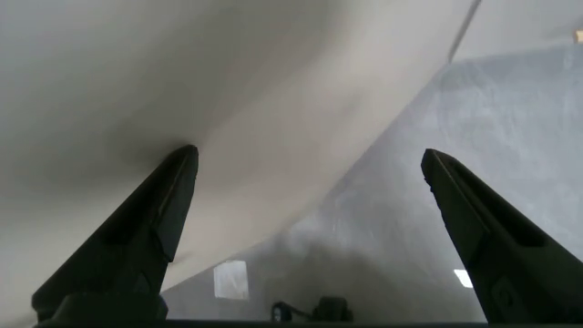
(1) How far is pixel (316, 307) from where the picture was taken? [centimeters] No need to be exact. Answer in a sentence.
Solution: From the look of it, pixel (316, 307) is 69 centimetres from the camera.
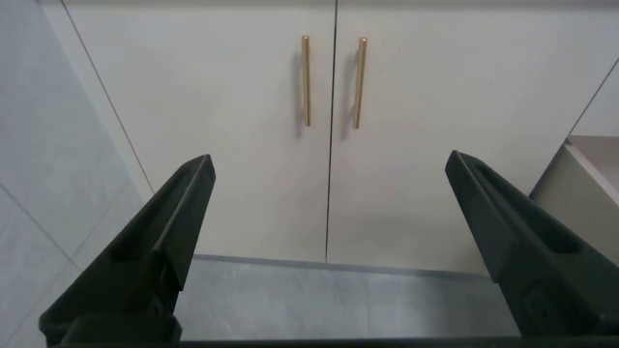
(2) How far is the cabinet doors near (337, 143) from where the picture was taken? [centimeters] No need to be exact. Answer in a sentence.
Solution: From the look of it, the cabinet doors near (337, 143) are 53 centimetres from the camera.
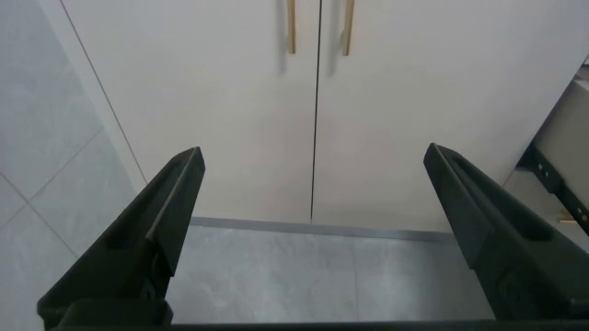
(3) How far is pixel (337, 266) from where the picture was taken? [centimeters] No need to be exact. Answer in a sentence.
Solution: From the look of it, pixel (337, 266) is 75 centimetres from the camera.
